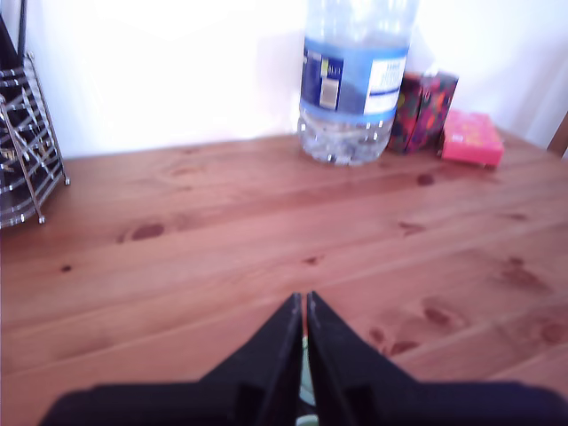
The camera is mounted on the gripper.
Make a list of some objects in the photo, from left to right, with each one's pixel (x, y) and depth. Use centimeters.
silver wire basket: [32, 166], 46.1 cm
clear plastic water bottle: [355, 51], 53.0 cm
dark floral box: [424, 102], 63.4 cm
pink box: [468, 138], 66.8 cm

